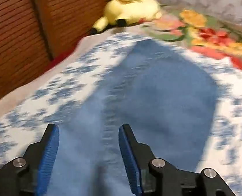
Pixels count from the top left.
Input: I want to know how far the surface at (170, 1) is from the camera. Answer in a sentence.
Output: From where the picture was taken, the surface at (170, 1) is about 69.0 inches away.
Input: Depth reading at the surface at (10, 63)? Answer in a sentence.
Output: The photo places the surface at (10, 63) at a depth of 26.2 inches.
Input: Looking at this photo, what's the depth of the surface at (137, 24)? Answer in a sentence.
Output: In this image, the depth of the surface at (137, 24) is roughly 37.6 inches.
